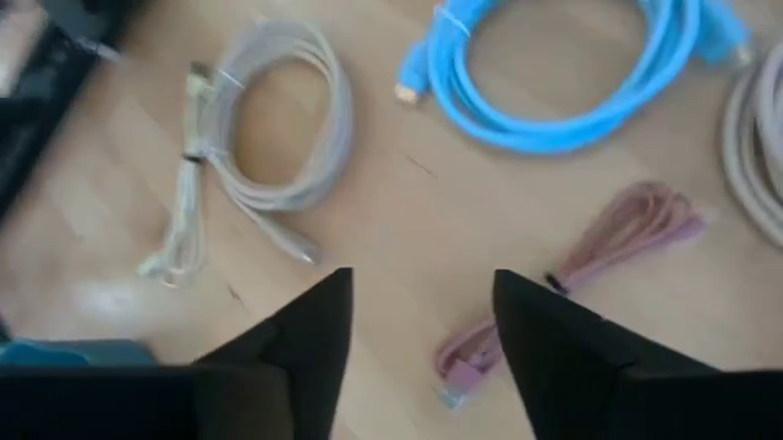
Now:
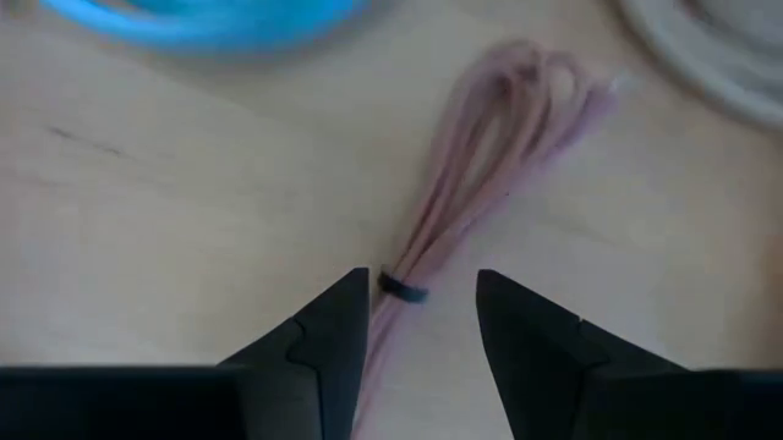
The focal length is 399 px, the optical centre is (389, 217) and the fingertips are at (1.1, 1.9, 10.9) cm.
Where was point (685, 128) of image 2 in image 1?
[754, 255]
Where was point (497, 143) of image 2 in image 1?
[634, 231]
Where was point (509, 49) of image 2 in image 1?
[654, 186]
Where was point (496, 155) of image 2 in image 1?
[630, 236]
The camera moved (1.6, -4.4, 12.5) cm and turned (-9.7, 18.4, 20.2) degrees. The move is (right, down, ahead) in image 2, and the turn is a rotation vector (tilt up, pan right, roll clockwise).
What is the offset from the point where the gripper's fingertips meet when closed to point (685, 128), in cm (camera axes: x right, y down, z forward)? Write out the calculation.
In image 1: (754, 255)
Lens distortion: small
Corrected for the turn = (754, 255) rotated by (9.7, -18.4, -20.2) degrees = (556, 101)
Shift in x = 556 - 685 = -129 px
Pixels from centre = 556 - 389 = 167 px
Depth = (focal length * move right - pixels from centre * move ahead) / shift = (399 * 1.6 - 167 * 12.5) / (-129) = (638.4 - 2087.5) / (-129) = -1449.1 / (-129) = 11.2 cm
Right of the camera = (x - centre x) * depth / focal length = (685 - 389) * 11.2 / 399 = 8.3 cm
Down from the camera = (y - centre y) * depth / focal length = (128 - 217) * 11.2 / 399 = -2.5 cm
From the fingertips = (right, down, depth) - fingertips = (8.3, -2.5, 11.2) - (1.1, 1.9, 10.9) = (7.2, -4.4, 0.3) cm
Would the fingertips close on that exact spot? no
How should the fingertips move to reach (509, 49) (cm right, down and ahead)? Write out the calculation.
In image 1: (654, 186)
Lens distortion: small
Corrected for the turn = (654, 186) rotated by (9.7, -18.4, -20.2) degrees = (472, 65)
Shift in x = 472 - 509 = -37 px
Pixels from centre = 472 - 389 = 83 px
Depth = (focal length * move right - pixels from centre * move ahead) / shift = (399 * 1.6 - 83 * 12.5) / (-37) = (638.4 - 1037.5) / (-37) = -399.1 / (-37) = 10.8 cm
Right of the camera = (x - centre x) * depth / focal length = (509 - 389) * 10.8 / 399 = 3.2 cm
Down from the camera = (y - centre y) * depth / focal length = (49 - 217) * 10.8 / 399 = -4.5 cm
From the fingertips = (right, down, depth) - fingertips = (3.2, -4.5, 10.8) - (1.1, 1.9, 10.9) = (2.1, -6.4, -0.1) cm
Would the fingertips close on that exact spot? no
